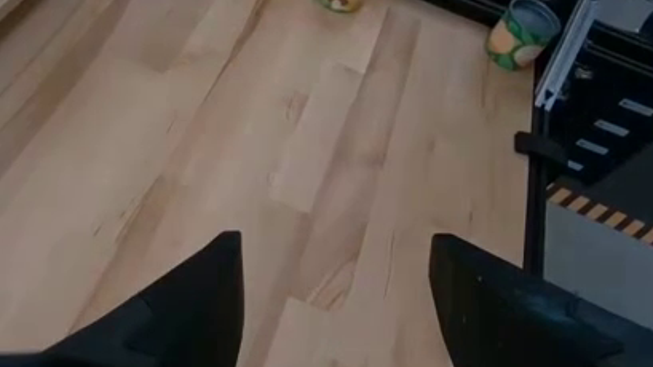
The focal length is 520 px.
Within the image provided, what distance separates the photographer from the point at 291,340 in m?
0.402

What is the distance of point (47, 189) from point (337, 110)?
0.925 ft

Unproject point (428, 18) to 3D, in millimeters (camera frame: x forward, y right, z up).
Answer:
(655, 128, 209)

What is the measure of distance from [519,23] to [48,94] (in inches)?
20.23

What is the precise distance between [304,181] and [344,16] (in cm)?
24.4

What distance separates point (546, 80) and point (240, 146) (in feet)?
1.240

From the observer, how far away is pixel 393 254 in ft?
1.523

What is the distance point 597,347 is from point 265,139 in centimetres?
44.2

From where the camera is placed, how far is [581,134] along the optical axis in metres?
0.761

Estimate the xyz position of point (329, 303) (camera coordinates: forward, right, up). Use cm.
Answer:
(42.6, 0.2, -9.8)

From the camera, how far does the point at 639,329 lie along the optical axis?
0.069 m

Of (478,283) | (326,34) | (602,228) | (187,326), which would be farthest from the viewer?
(602,228)

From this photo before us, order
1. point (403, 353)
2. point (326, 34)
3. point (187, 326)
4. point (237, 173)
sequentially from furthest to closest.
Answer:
1. point (326, 34)
2. point (237, 173)
3. point (403, 353)
4. point (187, 326)

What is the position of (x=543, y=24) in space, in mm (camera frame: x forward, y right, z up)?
(616, 254, 187)

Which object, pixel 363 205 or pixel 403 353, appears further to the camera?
pixel 363 205

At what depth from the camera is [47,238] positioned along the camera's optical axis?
15.31 inches

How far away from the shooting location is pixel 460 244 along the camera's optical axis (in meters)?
0.101

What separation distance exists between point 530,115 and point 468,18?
0.161 meters

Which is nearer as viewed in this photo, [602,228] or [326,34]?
[326,34]

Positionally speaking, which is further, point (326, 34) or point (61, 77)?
point (326, 34)

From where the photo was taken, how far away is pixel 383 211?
486 millimetres

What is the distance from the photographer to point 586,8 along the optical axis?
1.972ft

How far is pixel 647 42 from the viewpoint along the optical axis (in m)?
0.708
